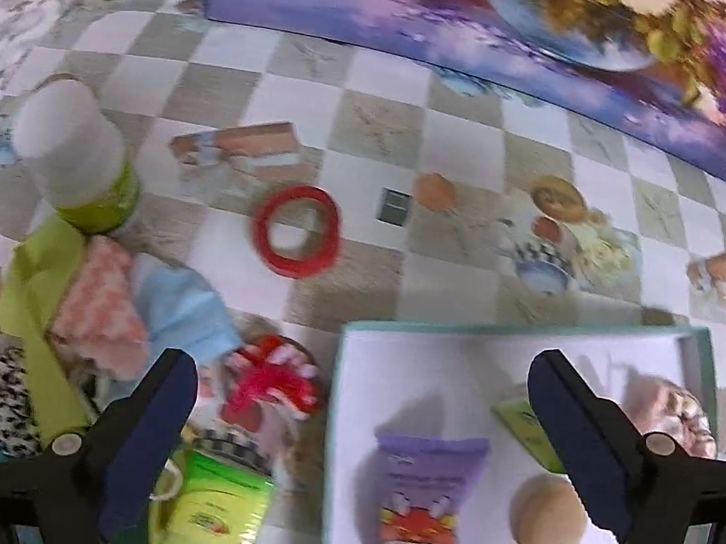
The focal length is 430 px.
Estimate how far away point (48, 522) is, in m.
0.04
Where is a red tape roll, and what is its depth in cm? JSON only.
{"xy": [320, 260], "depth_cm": 25.5}
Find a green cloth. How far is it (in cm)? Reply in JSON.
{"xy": [44, 263], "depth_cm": 20.8}
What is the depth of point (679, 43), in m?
0.28
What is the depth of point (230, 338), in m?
0.22
